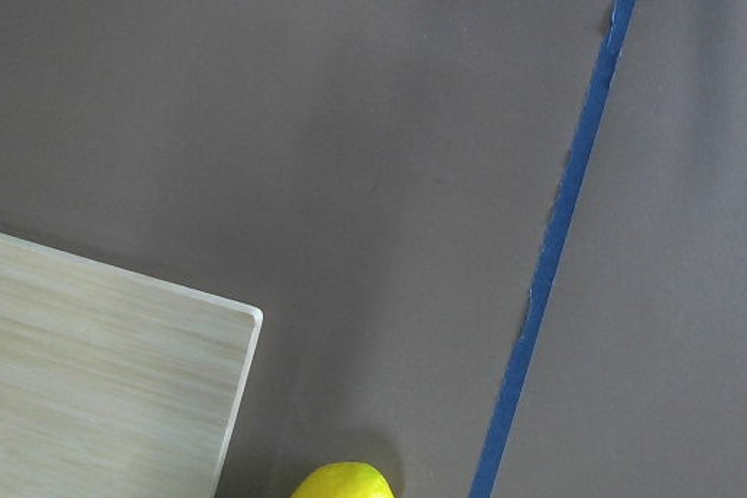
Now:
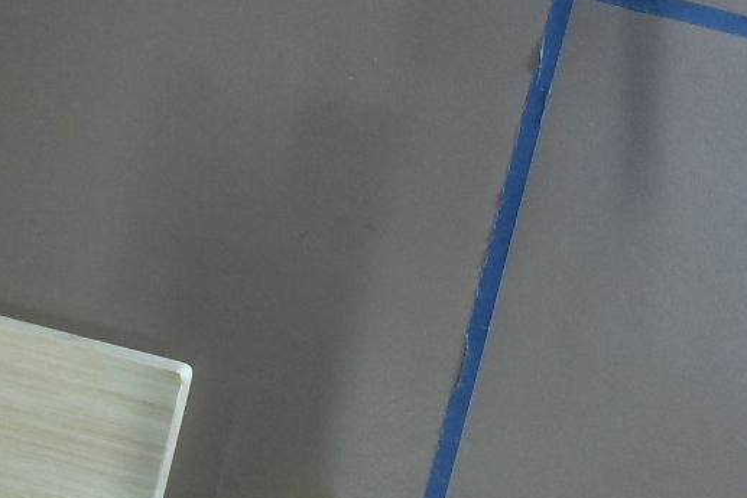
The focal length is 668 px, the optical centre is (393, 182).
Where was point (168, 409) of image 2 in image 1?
[241, 350]
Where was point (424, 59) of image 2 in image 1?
[497, 19]
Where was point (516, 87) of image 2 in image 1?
[587, 49]
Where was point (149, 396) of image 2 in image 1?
[223, 336]
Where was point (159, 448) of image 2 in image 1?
[231, 387]
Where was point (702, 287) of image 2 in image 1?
out of view
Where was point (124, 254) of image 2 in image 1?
[200, 200]
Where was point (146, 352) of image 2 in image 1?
[218, 296]
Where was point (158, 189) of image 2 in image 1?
[234, 138]
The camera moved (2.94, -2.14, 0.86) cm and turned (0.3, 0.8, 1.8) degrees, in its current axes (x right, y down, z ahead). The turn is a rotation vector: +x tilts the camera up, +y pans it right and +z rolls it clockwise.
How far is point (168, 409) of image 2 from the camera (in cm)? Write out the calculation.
In image 1: (241, 350)
Lens distortion: small
Corrected for the turn = (241, 350) rotated by (-0.3, -0.8, -1.8) degrees = (236, 359)
Shift in x = 236 - 168 = 68 px
Pixels from centre = 236 - 393 = -157 px
Depth = (focal length × move right - pixels from centre × move ahead) / shift = (668 × 2.94 - (-157) × 0.86) / 68 = (1963.92 - (-135.02)) / 68 = 2098.94 / 68 = 30.9 cm
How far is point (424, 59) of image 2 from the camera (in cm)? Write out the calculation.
In image 1: (497, 19)
Lens distortion: small
Corrected for the turn = (497, 19) rotated by (-0.3, -0.8, -1.8) degrees = (482, 20)
Shift in x = 482 - 424 = 58 px
Pixels from centre = 482 - 393 = 89 px
Depth = (focal length × move right - pixels from centre × move ahead) / shift = (668 × 2.94 - 89 × 0.86) / 58 = (1963.92 - 76.54) / 58 = 1887.38 / 58 = 32.5 cm
